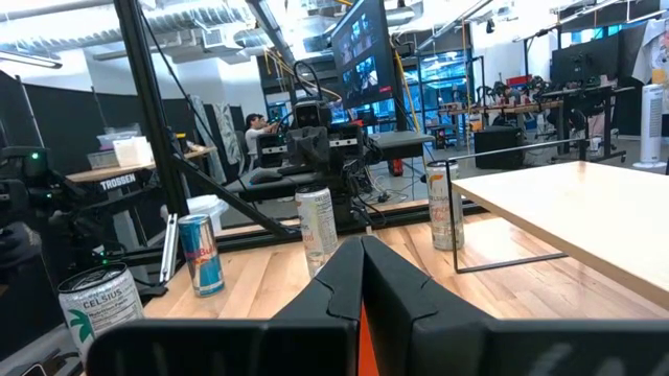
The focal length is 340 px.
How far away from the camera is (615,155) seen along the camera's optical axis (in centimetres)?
403.8

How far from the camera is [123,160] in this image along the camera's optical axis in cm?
208.1

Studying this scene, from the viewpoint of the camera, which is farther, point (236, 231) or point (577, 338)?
point (236, 231)

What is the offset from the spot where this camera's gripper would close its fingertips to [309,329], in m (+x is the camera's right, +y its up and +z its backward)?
(-0.013, 0.004, 0.074)

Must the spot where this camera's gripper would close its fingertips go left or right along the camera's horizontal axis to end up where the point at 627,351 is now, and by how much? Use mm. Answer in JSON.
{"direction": "right", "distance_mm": 21}

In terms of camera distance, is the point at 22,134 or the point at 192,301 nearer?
the point at 192,301

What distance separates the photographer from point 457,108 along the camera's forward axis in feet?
15.980

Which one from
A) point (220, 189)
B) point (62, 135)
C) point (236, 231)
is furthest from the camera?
point (62, 135)

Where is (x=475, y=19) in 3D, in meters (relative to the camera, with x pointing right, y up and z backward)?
(2.039, 2.424, -4.783)

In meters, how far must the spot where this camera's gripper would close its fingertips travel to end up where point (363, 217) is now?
0.681

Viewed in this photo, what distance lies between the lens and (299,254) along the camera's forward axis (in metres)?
0.695

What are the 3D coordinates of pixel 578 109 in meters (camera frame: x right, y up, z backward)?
(3.109, 1.017, -4.229)

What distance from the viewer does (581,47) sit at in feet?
13.945

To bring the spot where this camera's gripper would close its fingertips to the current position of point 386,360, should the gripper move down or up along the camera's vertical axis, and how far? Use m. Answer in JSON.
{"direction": "down", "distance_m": 0.021}

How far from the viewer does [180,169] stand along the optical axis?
73.9cm

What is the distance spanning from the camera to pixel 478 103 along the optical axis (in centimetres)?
487.6

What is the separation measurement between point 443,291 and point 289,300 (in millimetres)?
484

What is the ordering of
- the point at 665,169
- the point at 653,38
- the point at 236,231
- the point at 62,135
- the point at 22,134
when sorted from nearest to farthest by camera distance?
the point at 236,231 → the point at 22,134 → the point at 62,135 → the point at 665,169 → the point at 653,38

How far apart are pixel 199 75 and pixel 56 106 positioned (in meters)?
2.305

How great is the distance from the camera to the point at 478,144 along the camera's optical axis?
4406mm

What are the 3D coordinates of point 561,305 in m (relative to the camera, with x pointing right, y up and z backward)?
(0.279, -0.140, -0.407)

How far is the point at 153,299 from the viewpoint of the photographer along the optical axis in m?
0.591

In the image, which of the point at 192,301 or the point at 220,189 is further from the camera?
the point at 220,189

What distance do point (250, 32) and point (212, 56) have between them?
631 mm

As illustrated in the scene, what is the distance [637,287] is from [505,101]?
204.96 inches

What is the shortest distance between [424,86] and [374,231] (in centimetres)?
469.1

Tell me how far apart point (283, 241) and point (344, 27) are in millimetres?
1074
